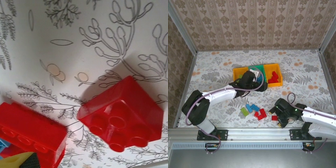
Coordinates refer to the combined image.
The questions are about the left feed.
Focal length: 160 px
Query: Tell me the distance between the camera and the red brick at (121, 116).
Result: About 2.9 inches.
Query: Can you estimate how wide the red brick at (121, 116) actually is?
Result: About 1.5 inches.
